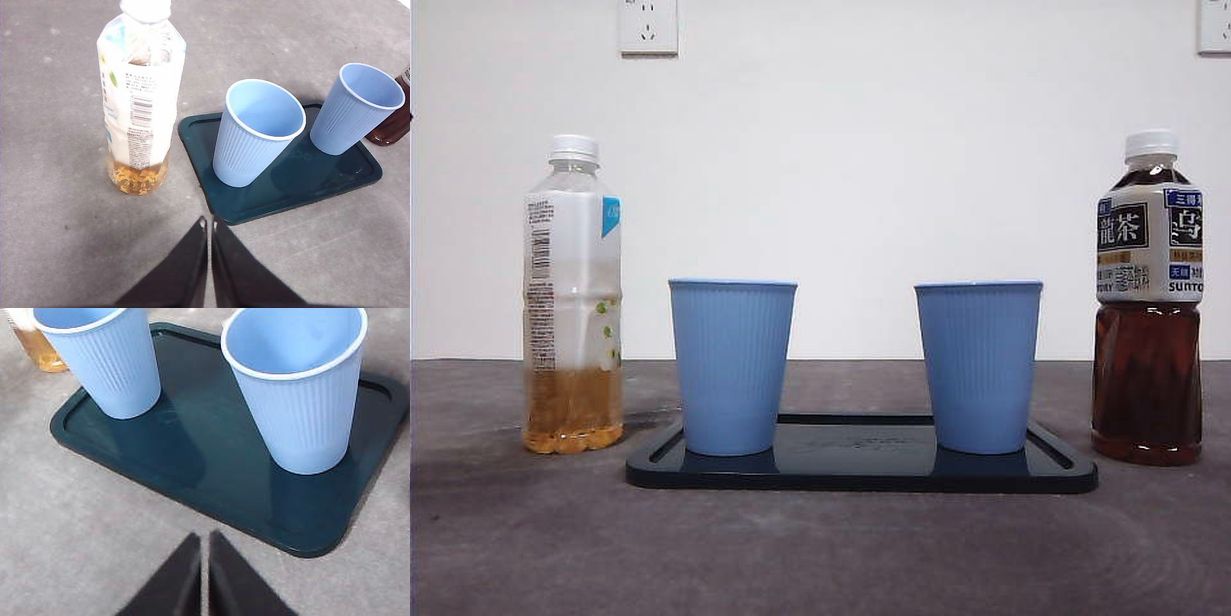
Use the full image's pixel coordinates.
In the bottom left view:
The camera sees the point at [145, 552] at a depth of 348 mm.
The depth of the point at [61, 318] is 382 mm.
The segment joining the point at [100, 565] and the point at [61, 318] has a length of 190 mm.
The point at [237, 536] is at a depth of 341 mm.
From the lens, the point at [363, 567] is about 310 mm away.
The z-distance from the camera to the point at [103, 385] is 384 mm.
The camera sees the point at [226, 507] at a depth of 350 mm.
